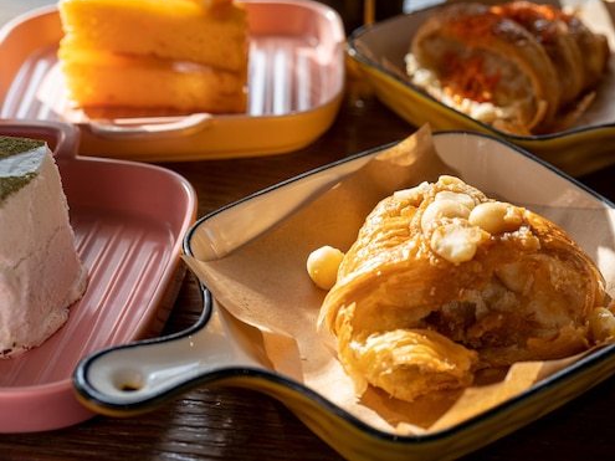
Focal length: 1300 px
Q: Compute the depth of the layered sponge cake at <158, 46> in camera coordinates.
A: Approx. 26.3 in
